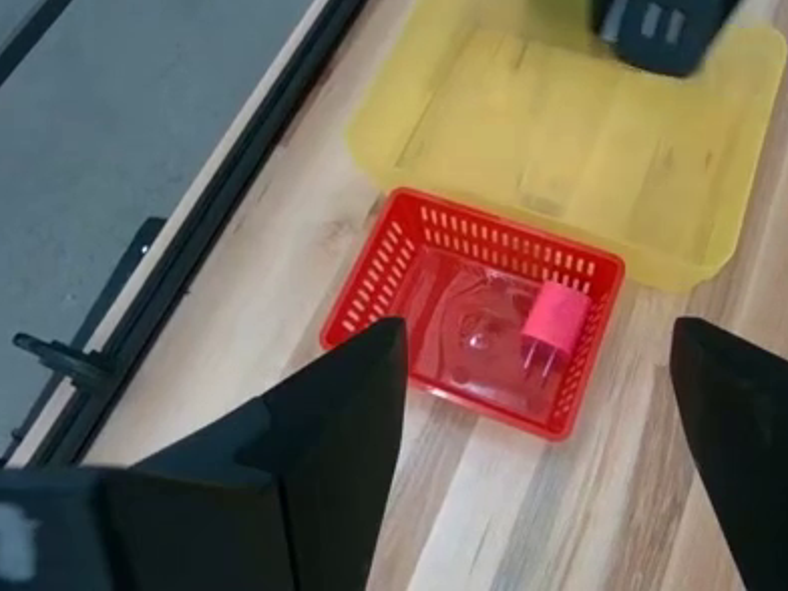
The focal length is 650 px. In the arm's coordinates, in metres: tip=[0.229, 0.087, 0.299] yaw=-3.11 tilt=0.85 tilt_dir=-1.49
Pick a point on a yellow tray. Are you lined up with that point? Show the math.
Yellow tray: pixel (598, 149)
Spot straight below the gripper: (538, 520)
Error right in the image ≈ 0.054 m
Error up in the image ≈ 0.251 m
Image right, in the arm's axes = (cos(yaw), sin(yaw)) = (cos(-3.11), sin(-3.11)) = (-1.000, -0.032)
Image up, in the arm's axes = (-sin(yaw), cos(yaw)) = (0.032, -1.000)
Move = error right · image right + error up · image up = 0.054 · (-1.000, -0.032) + 0.251 · (0.032, -1.000) = (-0.046, -0.253) m
New position = tip + move = (0.229, 0.087) + (-0.046, -0.253) = (0.183, -0.166) m
Length of the move = √((-0.046)² + (-0.253)²) = 0.257 m
Lined up (within 0.02 m)? 0.257 ≥ 0.02, so no
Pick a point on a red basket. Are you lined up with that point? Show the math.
Red basket: pixel (455, 266)
Spot straight below the gripper: (538, 520)
Error right in the image ≈ -0.050 m
Error up in the image ≈ 0.160 m
Image right, in the arm's axes = (cos(yaw), sin(yaw)) = (cos(-3.11), sin(-3.11)) = (-1.000, -0.032)
Image up, in the arm's axes = (-sin(yaw), cos(yaw)) = (0.032, -1.000)
Move = error right · image right + error up · image up = -0.050 · (-1.000, -0.032) + 0.160 · (0.032, -1.000) = (0.055, -0.158) m
New position = tip + move = (0.229, 0.087) + (0.055, -0.158) = (0.284, -0.071) m
Length of the move = √(0.055² + (-0.158)²) = 0.167 m
Lined up (within 0.02 m)? 0.167 ≥ 0.02, so no
